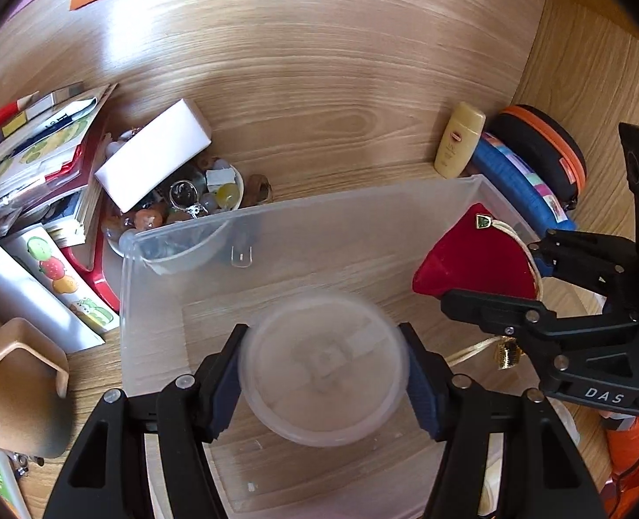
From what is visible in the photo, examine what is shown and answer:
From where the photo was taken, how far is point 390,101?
24.1 centimetres

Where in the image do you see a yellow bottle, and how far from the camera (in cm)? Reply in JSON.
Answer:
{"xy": [458, 139], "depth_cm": 26.7}

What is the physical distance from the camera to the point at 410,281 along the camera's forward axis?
0.686ft

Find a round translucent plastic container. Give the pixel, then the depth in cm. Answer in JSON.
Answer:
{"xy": [325, 371], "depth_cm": 8.5}

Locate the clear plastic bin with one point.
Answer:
(347, 205)

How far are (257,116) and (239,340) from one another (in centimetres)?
18.8

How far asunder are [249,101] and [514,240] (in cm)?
21.5

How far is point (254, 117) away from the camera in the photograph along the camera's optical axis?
7.97 inches

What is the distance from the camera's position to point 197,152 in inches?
5.29

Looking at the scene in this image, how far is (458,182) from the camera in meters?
0.178

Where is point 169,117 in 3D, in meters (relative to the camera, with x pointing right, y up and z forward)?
(-0.082, 0.077, 0.114)

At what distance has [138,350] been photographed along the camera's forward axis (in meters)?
0.093

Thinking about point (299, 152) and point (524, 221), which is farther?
point (299, 152)

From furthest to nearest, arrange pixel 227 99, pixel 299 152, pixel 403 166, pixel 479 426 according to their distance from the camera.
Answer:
pixel 403 166 > pixel 299 152 > pixel 227 99 > pixel 479 426

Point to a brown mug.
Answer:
(23,393)

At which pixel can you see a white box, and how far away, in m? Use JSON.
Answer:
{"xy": [154, 166], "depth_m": 0.127}

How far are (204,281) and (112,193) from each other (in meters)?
0.092

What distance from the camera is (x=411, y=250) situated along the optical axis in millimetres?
226

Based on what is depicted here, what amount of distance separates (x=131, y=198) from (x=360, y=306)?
14.3cm

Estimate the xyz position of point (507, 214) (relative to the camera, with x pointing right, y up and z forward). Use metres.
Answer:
(0.143, 0.034, 0.166)

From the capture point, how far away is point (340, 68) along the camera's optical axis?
0.640 ft

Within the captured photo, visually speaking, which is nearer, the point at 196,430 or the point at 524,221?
the point at 196,430
